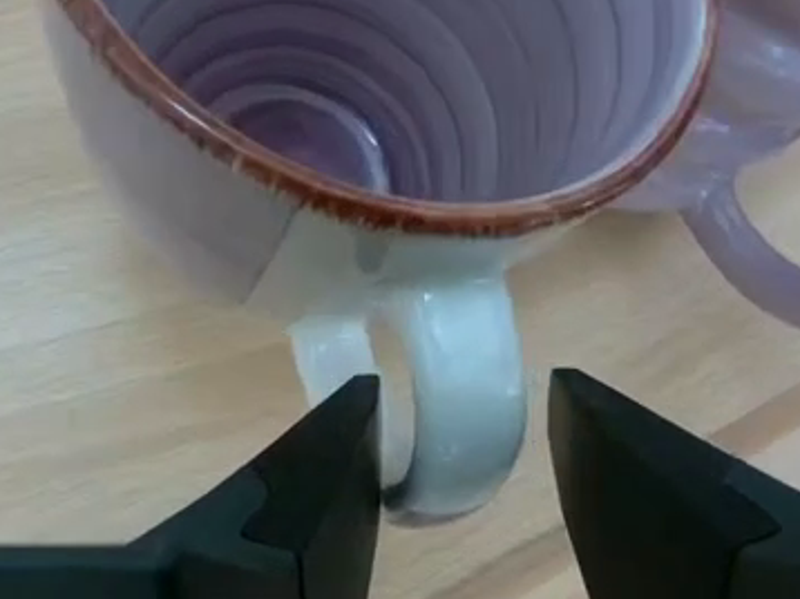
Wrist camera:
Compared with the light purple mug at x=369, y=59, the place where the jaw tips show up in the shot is lower.
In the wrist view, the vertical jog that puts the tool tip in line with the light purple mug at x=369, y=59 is 1.8 inches up.
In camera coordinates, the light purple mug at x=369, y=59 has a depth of 6.0 inches.
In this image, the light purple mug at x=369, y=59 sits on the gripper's left.
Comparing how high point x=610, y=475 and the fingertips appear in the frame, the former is lower.
